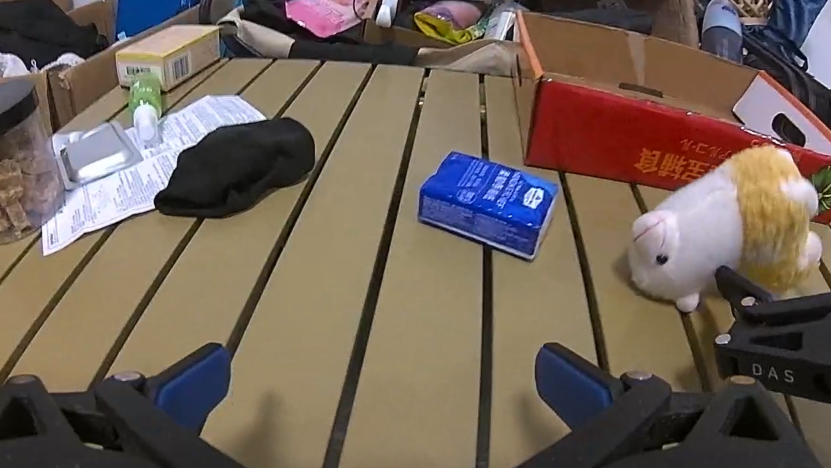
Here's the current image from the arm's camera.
Operator: Before I go further, how long is the blue-white carton? Roughly is fine. Write numbers in words.
Robot: three inches
